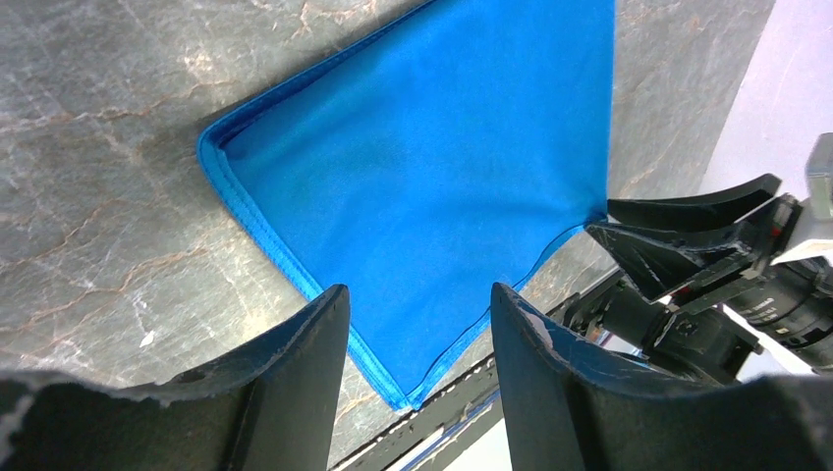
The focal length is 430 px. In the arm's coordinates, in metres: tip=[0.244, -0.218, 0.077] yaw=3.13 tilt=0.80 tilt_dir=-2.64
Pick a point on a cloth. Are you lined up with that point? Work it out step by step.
Cloth: pixel (406, 172)
Going straight down, the gripper lands at: (322, 225)
Gap right in the image ≈ 0.049 m
Gap up in the image ≈ 0.013 m
Image right, in the arm's axes = (cos(yaw), sin(yaw)) = (cos(3.13), sin(3.13)) = (-1.000, 0.012)
Image up, in the arm's axes = (-sin(yaw), cos(yaw)) = (-0.012, -1.000)
Move = gap right × image right + gap up × image up = 0.049 × (-1.000, 0.012) + 0.013 × (-0.012, -1.000) = (-0.049, -0.012) m
Goal = tip + move = (0.244, -0.218) + (-0.049, -0.012) = (0.195, -0.230) m
Distance to move = √((-0.049)² + (-0.012)²) = 0.050 m
Lined up (within 0.02 m)? 0.050 ≥ 0.02, so no
